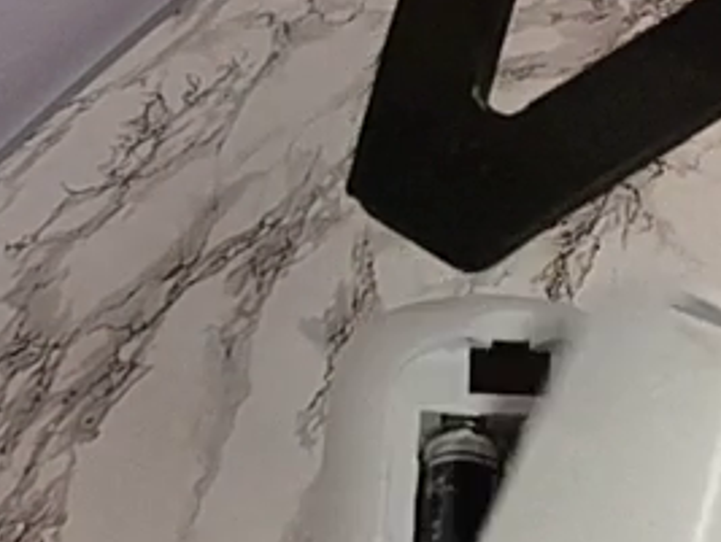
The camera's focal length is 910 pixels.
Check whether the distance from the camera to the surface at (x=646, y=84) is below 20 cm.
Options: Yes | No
Yes
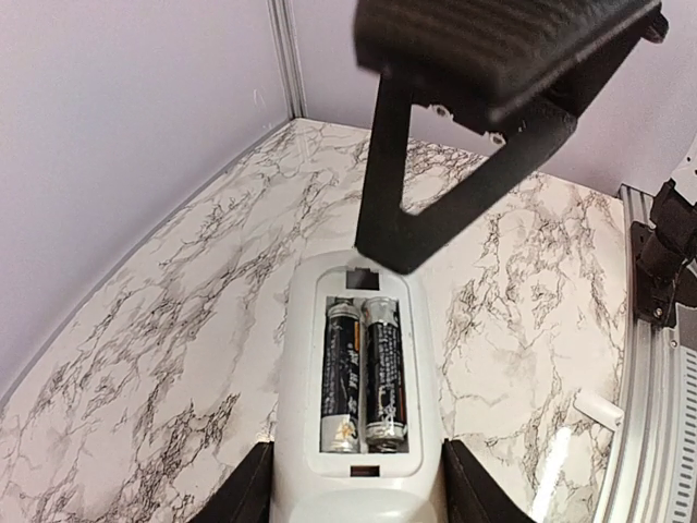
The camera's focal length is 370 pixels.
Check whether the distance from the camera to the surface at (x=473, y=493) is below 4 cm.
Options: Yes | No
No
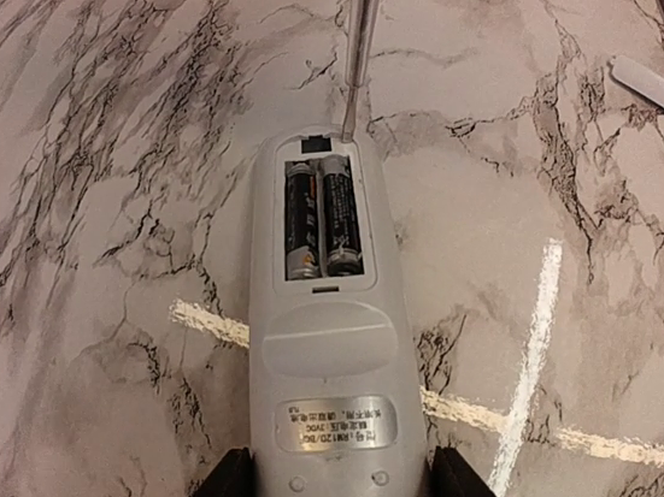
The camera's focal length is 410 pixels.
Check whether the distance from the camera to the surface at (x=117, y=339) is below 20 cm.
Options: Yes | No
Yes
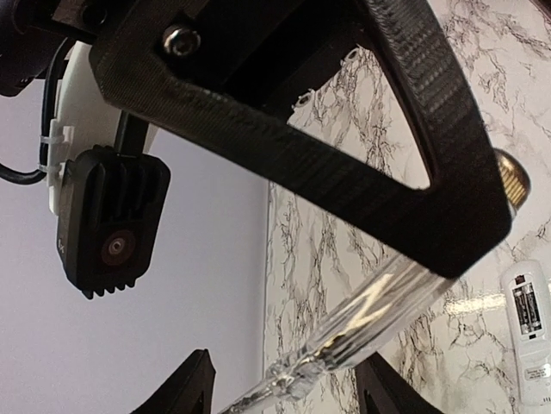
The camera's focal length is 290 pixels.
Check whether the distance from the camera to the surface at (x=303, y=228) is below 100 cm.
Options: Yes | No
Yes
